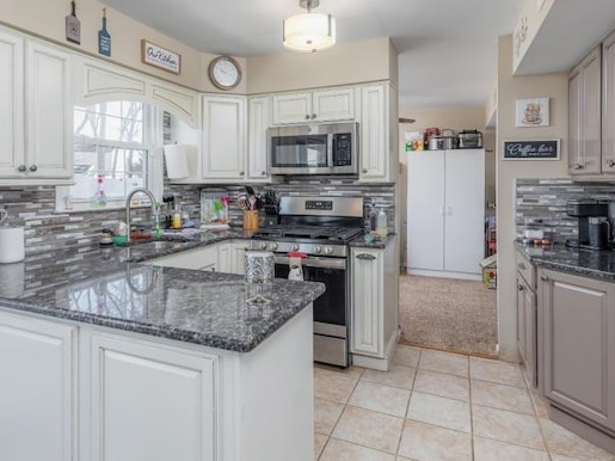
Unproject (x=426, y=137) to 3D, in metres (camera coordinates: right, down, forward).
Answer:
(1.75, -1.36, 6.18)

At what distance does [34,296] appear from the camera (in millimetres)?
1511

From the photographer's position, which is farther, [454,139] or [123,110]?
[454,139]

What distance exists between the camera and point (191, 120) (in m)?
3.50

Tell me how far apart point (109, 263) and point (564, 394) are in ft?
8.31

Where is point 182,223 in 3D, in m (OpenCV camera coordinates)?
(-1.12, -0.06, 3.71)

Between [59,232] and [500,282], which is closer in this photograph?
[59,232]

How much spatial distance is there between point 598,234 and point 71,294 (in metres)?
2.88

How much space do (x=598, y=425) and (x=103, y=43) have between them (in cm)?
352

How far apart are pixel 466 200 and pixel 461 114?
1.39 meters

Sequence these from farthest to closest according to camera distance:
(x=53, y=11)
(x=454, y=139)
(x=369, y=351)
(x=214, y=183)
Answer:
(x=454, y=139), (x=214, y=183), (x=369, y=351), (x=53, y=11)

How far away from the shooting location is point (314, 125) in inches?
137

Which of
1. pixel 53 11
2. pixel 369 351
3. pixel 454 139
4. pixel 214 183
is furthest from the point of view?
pixel 454 139

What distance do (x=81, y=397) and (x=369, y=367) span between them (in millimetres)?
2154

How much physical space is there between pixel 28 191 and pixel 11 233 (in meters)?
0.40

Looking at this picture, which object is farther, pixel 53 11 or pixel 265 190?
pixel 265 190

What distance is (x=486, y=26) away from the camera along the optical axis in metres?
3.10

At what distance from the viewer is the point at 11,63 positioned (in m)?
2.09

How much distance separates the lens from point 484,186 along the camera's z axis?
19.2 ft

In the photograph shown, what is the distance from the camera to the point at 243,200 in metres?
3.92

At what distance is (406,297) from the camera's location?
16.6 feet

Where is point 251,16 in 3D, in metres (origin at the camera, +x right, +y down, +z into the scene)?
(-0.39, -1.47, 2.87)

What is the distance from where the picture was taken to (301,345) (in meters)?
1.58
